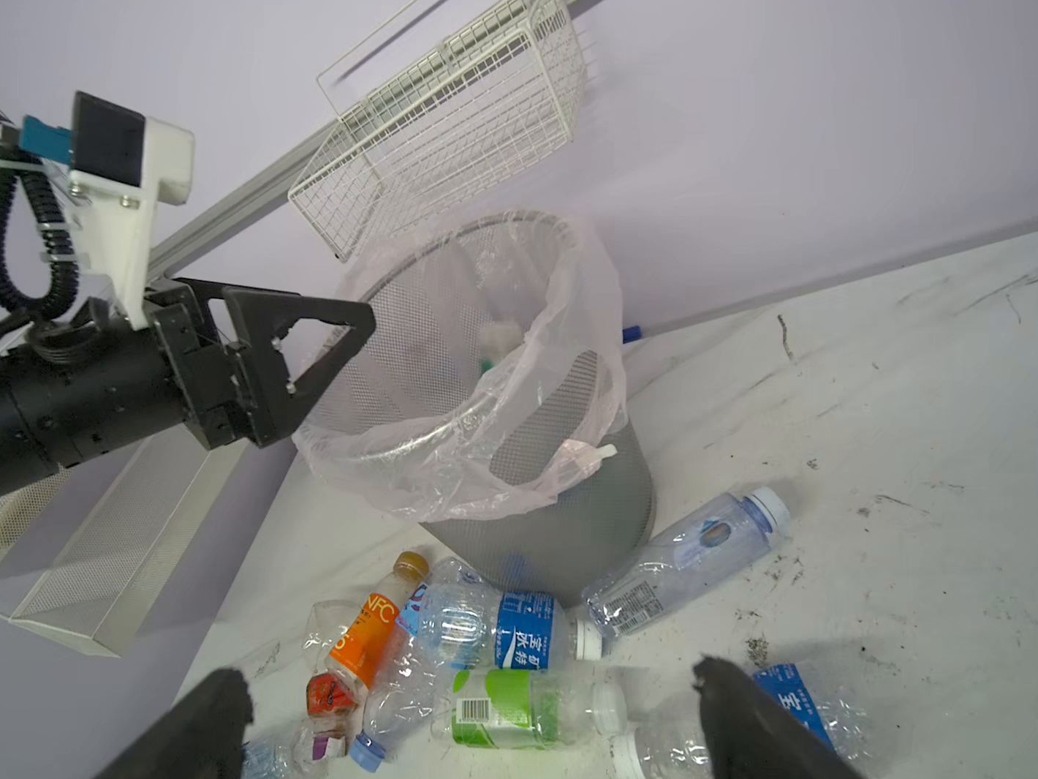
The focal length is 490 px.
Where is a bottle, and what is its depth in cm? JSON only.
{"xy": [730, 532], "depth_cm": 40.3}
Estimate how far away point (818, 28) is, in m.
0.438
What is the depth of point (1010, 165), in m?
0.476
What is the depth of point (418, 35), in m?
0.502
